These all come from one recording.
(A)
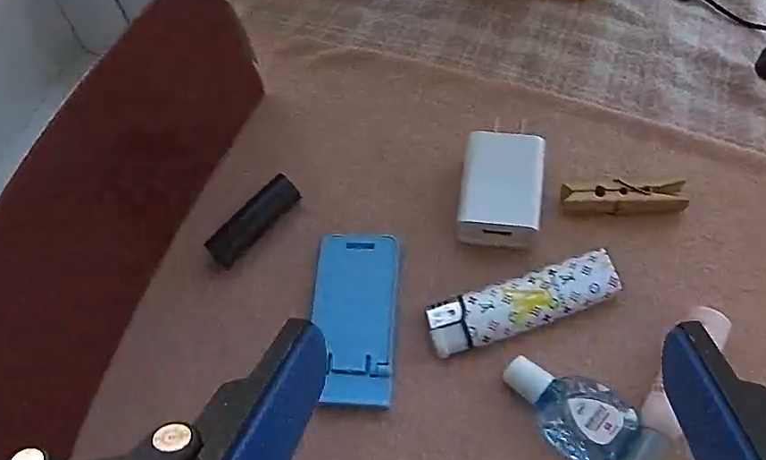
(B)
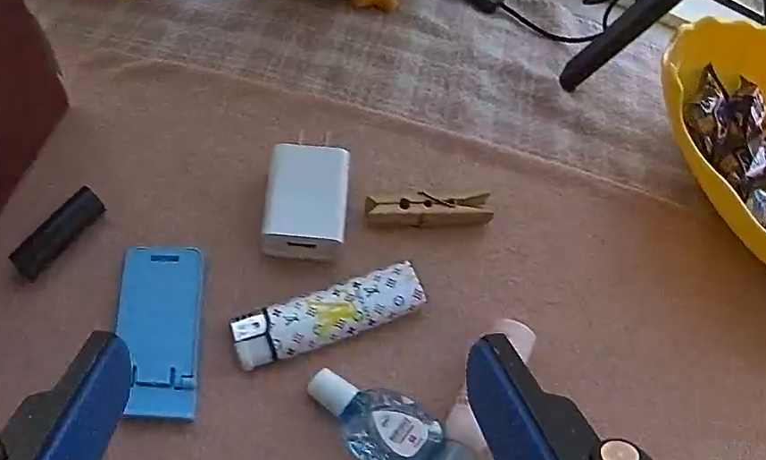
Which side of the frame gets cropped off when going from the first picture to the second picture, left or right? Left.
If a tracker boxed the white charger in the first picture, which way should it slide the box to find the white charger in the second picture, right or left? Left.
